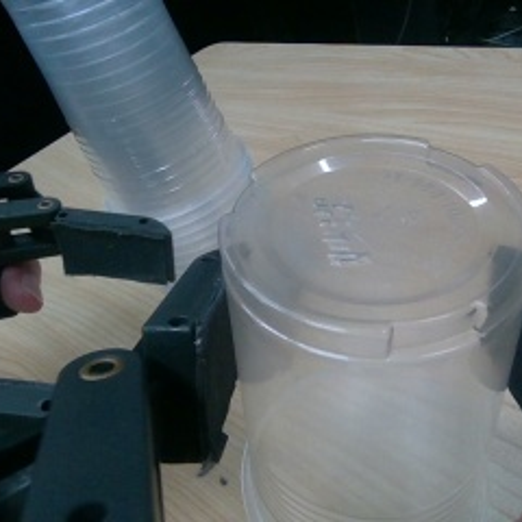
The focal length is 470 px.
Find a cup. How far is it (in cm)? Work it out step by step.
Position in the image: (381, 238)
Opposite edges: (233, 328), (518, 328)
Span in the image = 518 - 233 = 285 px
Real span ≈ 4.8 cm
Depth = focal length * real span / span in the image = 470 * 4.8 / 285 = 7.9 cm
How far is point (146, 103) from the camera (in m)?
0.179
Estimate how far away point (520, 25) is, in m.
1.873
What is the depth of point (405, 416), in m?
0.078
